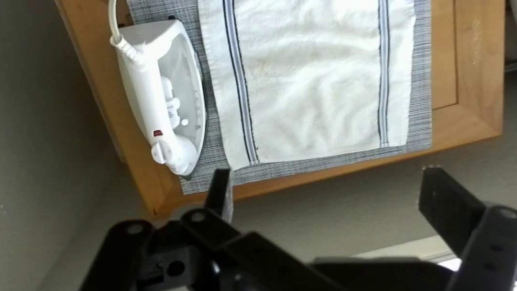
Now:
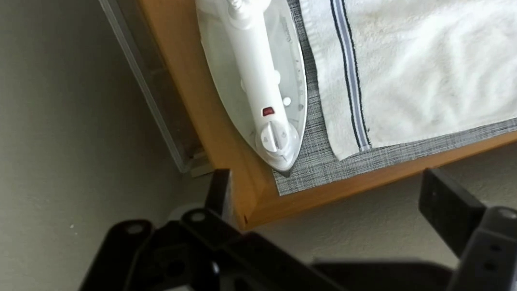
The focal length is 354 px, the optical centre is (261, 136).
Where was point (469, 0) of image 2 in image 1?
[336, 58]
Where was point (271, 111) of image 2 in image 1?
[160, 133]
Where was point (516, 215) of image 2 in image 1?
on the gripper
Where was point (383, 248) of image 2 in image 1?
hidden
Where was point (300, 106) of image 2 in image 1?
[197, 126]
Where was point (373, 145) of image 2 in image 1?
[260, 161]
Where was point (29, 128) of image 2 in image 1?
out of view
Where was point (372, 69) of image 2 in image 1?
[259, 102]
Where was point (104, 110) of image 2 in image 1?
[47, 102]
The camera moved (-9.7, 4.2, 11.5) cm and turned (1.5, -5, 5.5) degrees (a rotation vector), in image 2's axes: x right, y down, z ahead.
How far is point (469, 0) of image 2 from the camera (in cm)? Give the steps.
Match in image 1: (336, 58)
Lens distortion: small
Without the rotation = (336, 58) rotated by (-1.5, 5, -5.5) degrees = (361, 58)
Disparity in x = 361 - 469 = -108 px
Pixels from centre = 361 - 261 = 100 px
Depth = (focal length * move right - pixels from centre * move ahead) / disparity = (354 * (-9.7) - 100 * 11.5) / (-108) = (-3433.8 - 1150) / (-108) = -4583.8 / (-108) = 42.4 cm
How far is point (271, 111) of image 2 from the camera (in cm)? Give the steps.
Match in image 1: (160, 133)
Lens distortion: small
Without the rotation = (160, 133) rotated by (-1.5, 5, -5.5) degrees = (193, 150)
Disparity in x = 193 - 271 = -78 px
Pixels from centre = 193 - 261 = -68 px
Depth = (focal length * move right - pixels from centre * move ahead) / disparity = (354 * (-9.7) - (-68) * 11.5) / (-78) = (-3433.8 - (-782)) / (-78) = -2651.8 / (-78) = 34.0 cm
